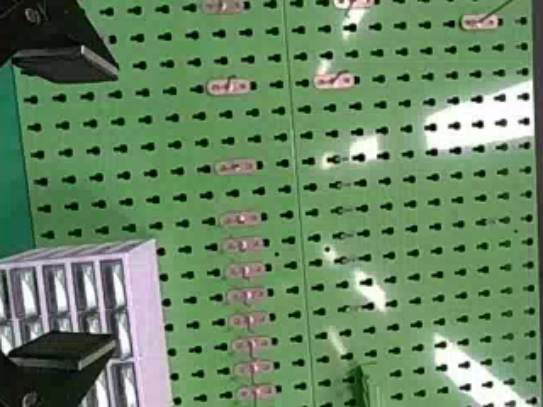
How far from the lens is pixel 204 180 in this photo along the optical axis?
0.70 meters

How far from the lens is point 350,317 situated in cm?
72.9

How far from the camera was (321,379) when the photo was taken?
73.4 cm

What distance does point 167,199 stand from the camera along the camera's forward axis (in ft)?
2.30

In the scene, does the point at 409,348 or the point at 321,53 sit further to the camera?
the point at 409,348

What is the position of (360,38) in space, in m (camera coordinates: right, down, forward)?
(0.172, -0.318, 0.695)

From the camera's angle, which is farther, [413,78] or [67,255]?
[413,78]

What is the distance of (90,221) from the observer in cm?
69.9

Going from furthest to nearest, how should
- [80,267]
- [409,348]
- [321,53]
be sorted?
[409,348] > [321,53] > [80,267]

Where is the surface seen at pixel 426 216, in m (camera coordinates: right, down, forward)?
(0.313, 0.025, 0.722)

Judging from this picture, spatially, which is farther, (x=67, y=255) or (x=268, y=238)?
(x=268, y=238)

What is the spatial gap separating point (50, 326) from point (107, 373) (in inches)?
4.35

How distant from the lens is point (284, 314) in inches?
28.48

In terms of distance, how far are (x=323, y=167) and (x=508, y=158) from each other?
382mm

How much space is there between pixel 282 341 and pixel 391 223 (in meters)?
0.32

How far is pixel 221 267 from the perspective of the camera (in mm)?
713

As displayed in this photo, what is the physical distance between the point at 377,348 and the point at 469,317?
0.20m

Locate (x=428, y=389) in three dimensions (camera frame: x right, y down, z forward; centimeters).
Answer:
(32.9, 38.9, 74.4)

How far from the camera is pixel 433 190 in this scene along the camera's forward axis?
2.360 ft

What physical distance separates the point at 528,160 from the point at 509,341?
38.3 cm

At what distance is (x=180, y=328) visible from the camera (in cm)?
71.8

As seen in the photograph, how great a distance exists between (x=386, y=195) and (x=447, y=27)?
1.144 feet

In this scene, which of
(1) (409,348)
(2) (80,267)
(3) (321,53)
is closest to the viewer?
(2) (80,267)
